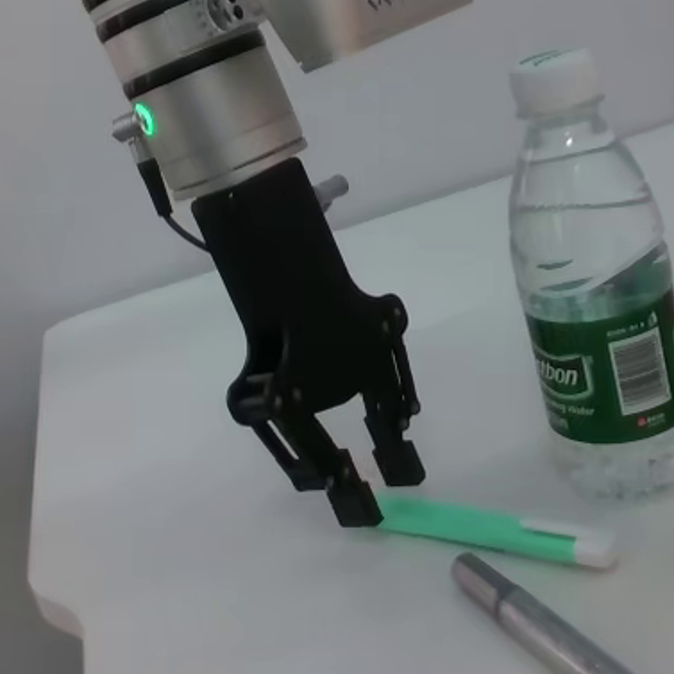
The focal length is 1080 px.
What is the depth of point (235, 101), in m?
0.39
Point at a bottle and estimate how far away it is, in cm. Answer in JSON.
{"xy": [599, 322], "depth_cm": 40.8}
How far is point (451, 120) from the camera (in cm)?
92.6
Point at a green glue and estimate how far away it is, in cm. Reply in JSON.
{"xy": [497, 531], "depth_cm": 42.5}
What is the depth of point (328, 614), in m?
0.42
